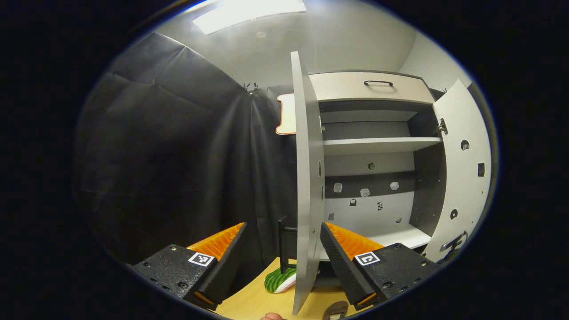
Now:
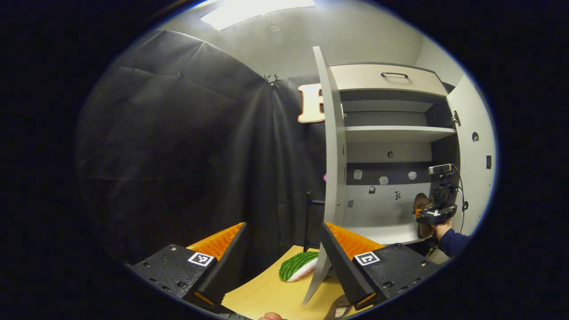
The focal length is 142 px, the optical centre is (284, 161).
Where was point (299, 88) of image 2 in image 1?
[278, 98]
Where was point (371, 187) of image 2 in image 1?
[352, 200]
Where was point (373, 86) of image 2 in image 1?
[355, 95]
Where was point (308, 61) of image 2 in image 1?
[290, 70]
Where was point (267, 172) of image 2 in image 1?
[244, 185]
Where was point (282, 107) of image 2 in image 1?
[261, 118]
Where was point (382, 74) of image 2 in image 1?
[365, 82]
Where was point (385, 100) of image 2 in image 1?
[367, 110]
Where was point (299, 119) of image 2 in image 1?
[277, 131]
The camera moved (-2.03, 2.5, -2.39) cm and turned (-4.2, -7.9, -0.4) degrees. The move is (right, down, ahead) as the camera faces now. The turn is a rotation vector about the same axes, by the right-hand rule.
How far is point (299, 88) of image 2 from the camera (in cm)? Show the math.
Same point in image 1: (278, 98)
Lens distortion: too large to triangulate
Estimated depth ≈ 85.5 cm
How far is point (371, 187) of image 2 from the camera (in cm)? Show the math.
Same point in image 1: (352, 200)
Lens distortion: too large to triangulate
Estimated depth ≈ 62.3 cm
